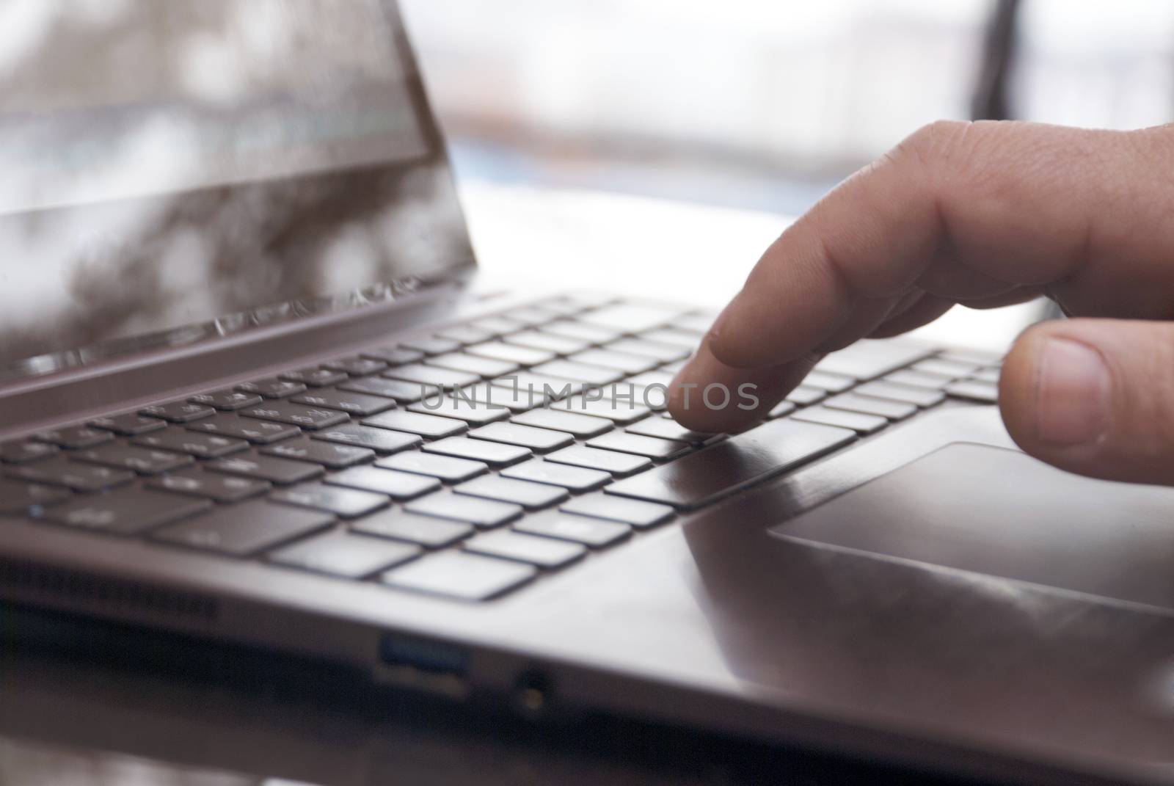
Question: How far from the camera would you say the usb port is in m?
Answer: Roughly 0.232 meters from the viewpoint.

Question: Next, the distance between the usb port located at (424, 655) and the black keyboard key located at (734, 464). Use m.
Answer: Around 0.084 meters, point to point.

